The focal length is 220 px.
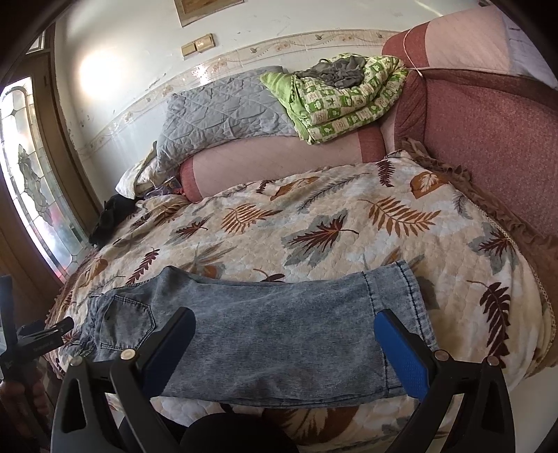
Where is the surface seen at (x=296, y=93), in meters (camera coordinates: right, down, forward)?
(0.042, -0.471, 0.541)

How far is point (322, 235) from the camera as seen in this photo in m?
0.414

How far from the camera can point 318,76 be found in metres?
0.574

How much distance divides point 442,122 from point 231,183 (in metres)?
0.788

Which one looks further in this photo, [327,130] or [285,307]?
[327,130]

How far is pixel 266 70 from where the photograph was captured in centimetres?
65.3

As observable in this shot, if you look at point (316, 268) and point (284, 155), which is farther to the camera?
point (284, 155)

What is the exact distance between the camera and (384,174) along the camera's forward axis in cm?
55.9

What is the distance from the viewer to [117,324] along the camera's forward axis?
291mm

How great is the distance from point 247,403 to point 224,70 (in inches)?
45.24

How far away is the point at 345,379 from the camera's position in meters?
0.186

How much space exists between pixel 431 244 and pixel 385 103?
1.729 feet

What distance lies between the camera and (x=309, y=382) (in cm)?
19.6

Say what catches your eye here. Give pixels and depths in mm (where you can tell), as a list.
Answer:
- green blanket (342, 101): 508 mm
- red headboard (488, 139)
- grey quilted cover (223, 112): 642 mm
- hem (398, 307): 223 mm
- pink bolster (279, 160): 705 mm

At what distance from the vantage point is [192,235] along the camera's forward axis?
1.815 ft

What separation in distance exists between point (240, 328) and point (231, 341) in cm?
2.2

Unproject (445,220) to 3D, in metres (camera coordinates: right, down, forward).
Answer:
(0.332, -0.051, 0.341)

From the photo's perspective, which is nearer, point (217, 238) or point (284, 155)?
point (217, 238)
